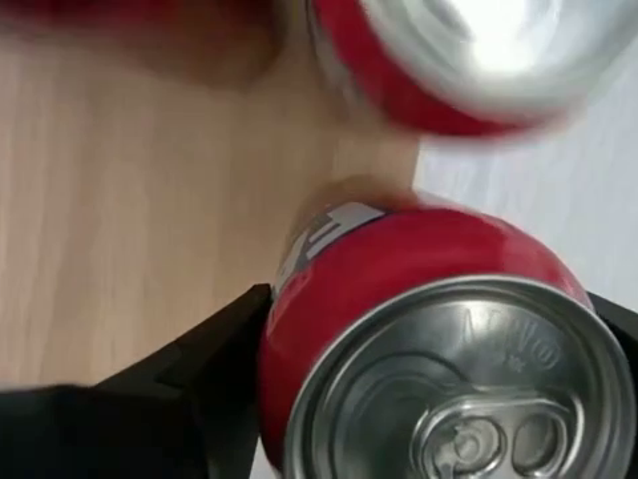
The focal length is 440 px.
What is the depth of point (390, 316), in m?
0.064
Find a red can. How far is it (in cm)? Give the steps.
Location: (448, 359)
Edge pixels: (262, 337), (616, 337)
Size in pixels = 616 - 262 = 354 px
Actual size ≈ 5.8 cm
Depth = focal length · actual size / size in pixels = 440 · 5.8 / 354 = 7.2 cm
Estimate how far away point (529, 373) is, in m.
0.068
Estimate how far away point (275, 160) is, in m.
0.183
